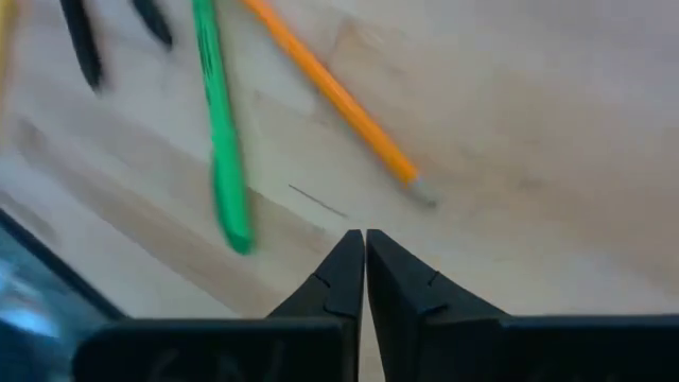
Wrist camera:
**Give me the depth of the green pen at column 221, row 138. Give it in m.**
0.165 m

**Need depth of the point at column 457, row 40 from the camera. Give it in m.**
0.120 m

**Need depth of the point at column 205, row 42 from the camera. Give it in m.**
0.161 m

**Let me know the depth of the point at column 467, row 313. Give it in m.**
0.060 m

